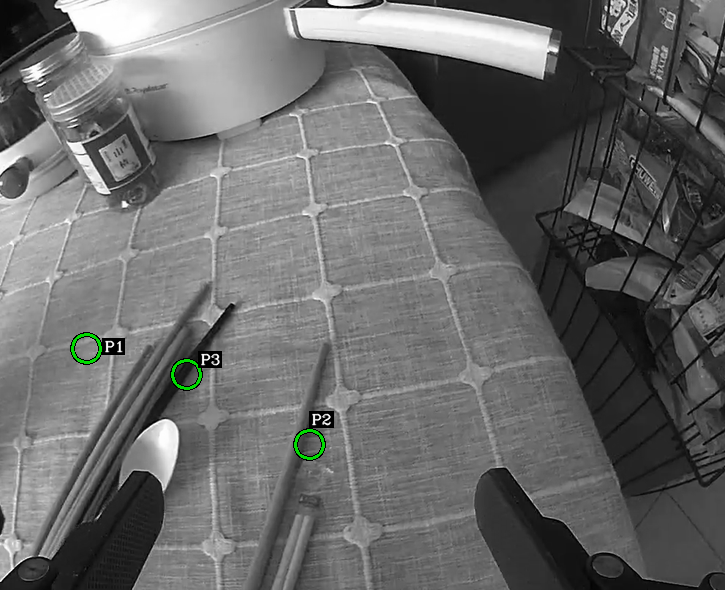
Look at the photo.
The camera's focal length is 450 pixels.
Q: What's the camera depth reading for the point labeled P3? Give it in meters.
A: 0.246 metres
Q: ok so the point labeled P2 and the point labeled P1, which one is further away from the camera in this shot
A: the point labeled P1
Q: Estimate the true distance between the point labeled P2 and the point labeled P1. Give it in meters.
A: 0.172 metres
